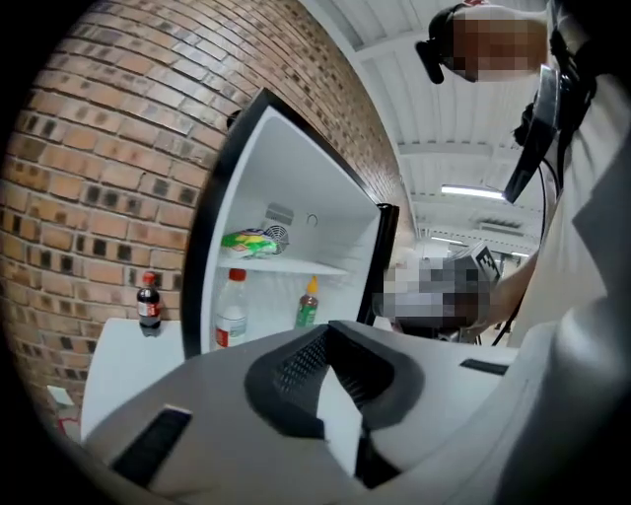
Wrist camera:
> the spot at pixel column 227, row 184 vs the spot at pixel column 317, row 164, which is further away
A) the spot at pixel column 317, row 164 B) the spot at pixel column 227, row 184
A
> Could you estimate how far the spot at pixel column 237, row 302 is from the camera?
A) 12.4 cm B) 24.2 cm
B
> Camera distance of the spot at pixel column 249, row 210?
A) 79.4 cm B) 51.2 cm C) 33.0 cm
C
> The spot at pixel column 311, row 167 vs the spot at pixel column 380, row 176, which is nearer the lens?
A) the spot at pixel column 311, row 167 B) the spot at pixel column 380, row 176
A
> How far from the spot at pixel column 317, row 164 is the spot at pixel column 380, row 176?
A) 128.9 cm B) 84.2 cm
A
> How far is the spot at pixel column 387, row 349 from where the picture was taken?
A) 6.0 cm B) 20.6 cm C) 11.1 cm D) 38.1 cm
A
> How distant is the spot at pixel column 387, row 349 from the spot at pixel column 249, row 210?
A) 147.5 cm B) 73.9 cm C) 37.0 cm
C
